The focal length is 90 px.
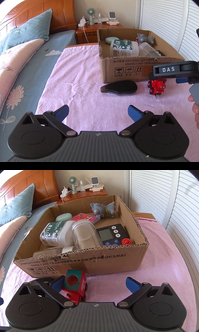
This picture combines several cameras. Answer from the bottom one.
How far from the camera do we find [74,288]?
116mm

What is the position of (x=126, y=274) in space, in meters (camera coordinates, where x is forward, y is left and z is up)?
(0.174, -0.060, -0.036)

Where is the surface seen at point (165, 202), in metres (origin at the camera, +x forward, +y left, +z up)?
(0.391, -0.438, 0.336)

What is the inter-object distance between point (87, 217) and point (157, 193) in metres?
0.58

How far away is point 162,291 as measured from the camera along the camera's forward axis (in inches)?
2.56

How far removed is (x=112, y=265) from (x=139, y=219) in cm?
23.1

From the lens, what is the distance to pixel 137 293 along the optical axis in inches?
2.75

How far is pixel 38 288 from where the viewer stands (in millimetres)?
72

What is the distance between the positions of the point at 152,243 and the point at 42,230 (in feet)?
1.05

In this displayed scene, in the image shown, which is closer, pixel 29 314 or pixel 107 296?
pixel 29 314

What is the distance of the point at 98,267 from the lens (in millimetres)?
152

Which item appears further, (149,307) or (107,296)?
(107,296)

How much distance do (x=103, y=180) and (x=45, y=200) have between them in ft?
2.33

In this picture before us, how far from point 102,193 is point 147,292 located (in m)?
0.84

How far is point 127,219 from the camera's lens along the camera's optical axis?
196 mm

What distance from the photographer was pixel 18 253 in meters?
0.15

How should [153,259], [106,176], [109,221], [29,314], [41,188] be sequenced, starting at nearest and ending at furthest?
[29,314]
[153,259]
[109,221]
[41,188]
[106,176]

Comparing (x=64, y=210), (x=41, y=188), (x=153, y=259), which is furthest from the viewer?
(x=41, y=188)

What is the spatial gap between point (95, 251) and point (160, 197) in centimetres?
66.3

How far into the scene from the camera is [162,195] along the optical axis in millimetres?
394

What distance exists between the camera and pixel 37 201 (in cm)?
78.6

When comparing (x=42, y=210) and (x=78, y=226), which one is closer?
(x=78, y=226)

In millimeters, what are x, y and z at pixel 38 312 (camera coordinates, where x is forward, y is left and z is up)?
(42, 36, -36)
